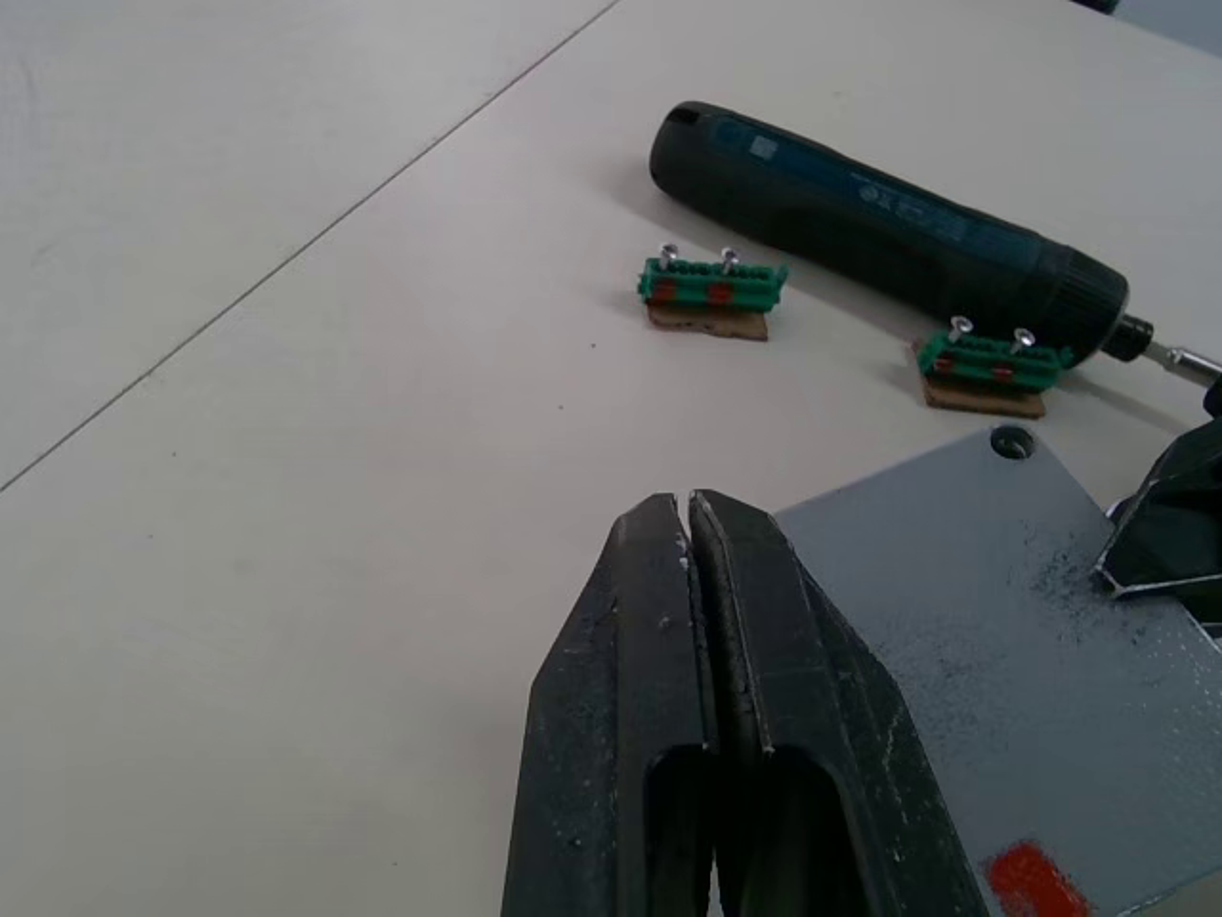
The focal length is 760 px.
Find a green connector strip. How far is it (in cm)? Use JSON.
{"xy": [694, 285], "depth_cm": 23.1}
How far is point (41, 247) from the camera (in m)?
0.233
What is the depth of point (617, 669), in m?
0.064
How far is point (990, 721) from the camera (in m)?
0.111
